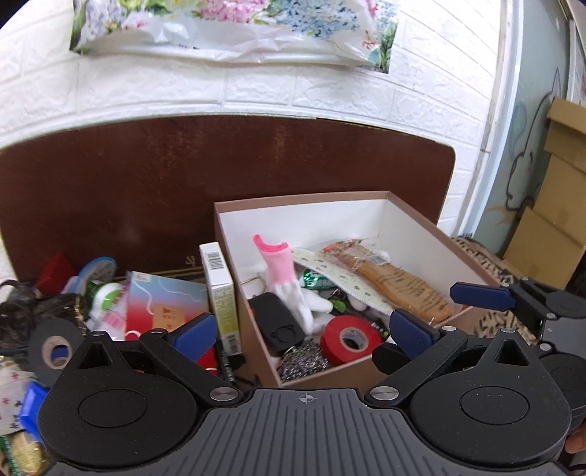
Q1. For this image, determine the depth of the black key case at (278, 326).
A1. 31.7 cm

Q2. Tell me if point (299, 322) is beyond 80 cm from the camera.
A2. no

Q3. How far is the barcode at (215, 260) located from the snack packet at (396, 286)?
A3. 24.0 cm

Q4. In this picture, how far from the camera is point (334, 121)?
A4. 36.7 cm

Q5. Is the red tape roll at (350, 339) less than 60 cm from the camera?
A5. yes

Q6. The steel scourer at (303, 362) and the snack packet at (396, 286): which is further from the camera?
A6. the snack packet

Q7. Is distance camera to point (422, 287) smaller than 20 cm?
A7. no

